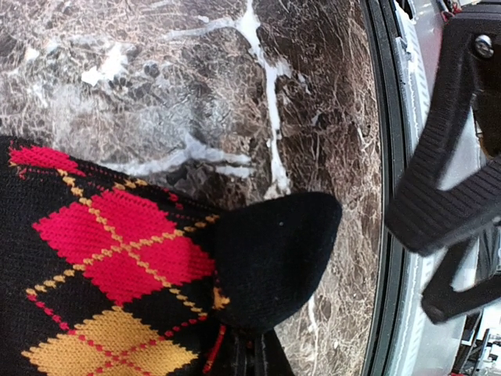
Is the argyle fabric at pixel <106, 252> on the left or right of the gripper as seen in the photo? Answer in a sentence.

Horizontally, the argyle fabric at pixel <106, 252> is offset from the gripper to the left.

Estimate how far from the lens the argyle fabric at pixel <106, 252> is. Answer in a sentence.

The estimated depth of the argyle fabric at pixel <106, 252> from the camera is 66 mm.

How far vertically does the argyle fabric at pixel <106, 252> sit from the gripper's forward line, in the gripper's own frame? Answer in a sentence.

The gripper's vertical error to the argyle fabric at pixel <106, 252>, expressed in its own frame, is 41 mm up.

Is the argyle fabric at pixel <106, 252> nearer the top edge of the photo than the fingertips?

Yes.

